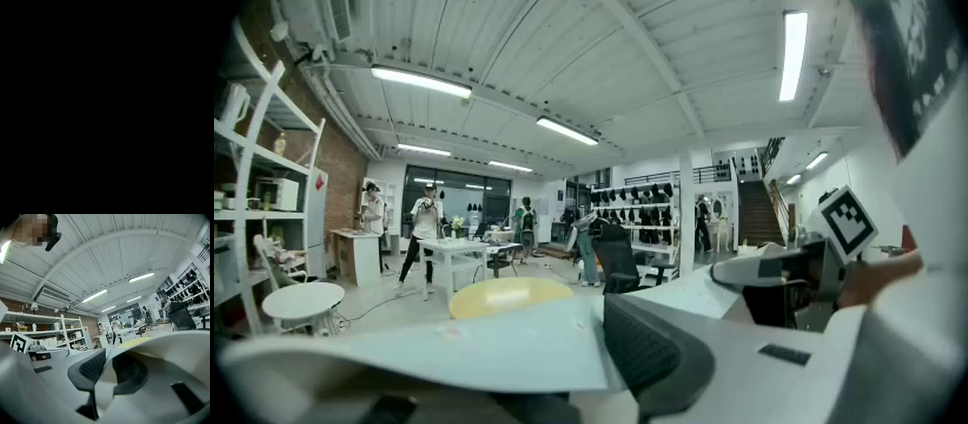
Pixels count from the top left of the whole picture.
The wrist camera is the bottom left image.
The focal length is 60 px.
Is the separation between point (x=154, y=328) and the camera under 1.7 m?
nope
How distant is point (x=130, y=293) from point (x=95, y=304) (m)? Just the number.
2.6
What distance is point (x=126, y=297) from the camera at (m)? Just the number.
4.3
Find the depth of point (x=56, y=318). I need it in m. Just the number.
1.8
